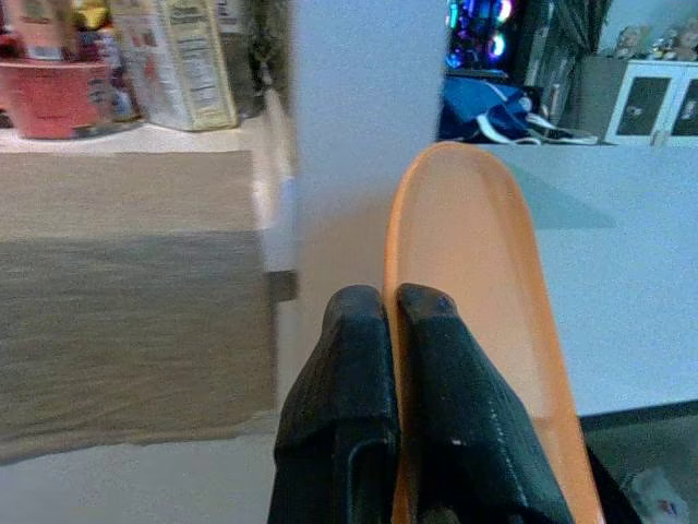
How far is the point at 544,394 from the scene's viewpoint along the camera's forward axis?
0.227m

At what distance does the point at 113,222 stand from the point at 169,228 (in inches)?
1.62

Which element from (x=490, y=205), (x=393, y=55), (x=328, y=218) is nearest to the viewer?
(x=490, y=205)

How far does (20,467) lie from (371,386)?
0.446 meters

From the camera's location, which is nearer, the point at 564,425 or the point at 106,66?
the point at 564,425

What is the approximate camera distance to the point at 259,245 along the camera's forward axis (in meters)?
0.307

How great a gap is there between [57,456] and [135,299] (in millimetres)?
184

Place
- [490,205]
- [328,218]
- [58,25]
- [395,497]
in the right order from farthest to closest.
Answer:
[58,25] → [328,218] → [490,205] → [395,497]

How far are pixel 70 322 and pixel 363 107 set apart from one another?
9.86 inches

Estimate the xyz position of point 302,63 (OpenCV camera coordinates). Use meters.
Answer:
(-0.031, -0.119, 0.265)

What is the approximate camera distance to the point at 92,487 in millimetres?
395

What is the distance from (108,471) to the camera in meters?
0.390

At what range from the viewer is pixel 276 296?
330 millimetres

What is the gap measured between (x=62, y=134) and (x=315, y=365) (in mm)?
579

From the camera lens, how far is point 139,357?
33.1 cm

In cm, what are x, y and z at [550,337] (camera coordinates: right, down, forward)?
(10.8, 4.2, 24.0)

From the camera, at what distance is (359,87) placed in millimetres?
278

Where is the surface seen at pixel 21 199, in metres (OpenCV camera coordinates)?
(-0.252, -0.046, 0.329)

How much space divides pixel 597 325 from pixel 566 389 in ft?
0.561

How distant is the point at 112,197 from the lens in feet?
1.126

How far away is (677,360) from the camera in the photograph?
13.16 inches

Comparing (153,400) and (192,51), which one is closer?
(153,400)

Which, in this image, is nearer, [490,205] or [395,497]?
[395,497]
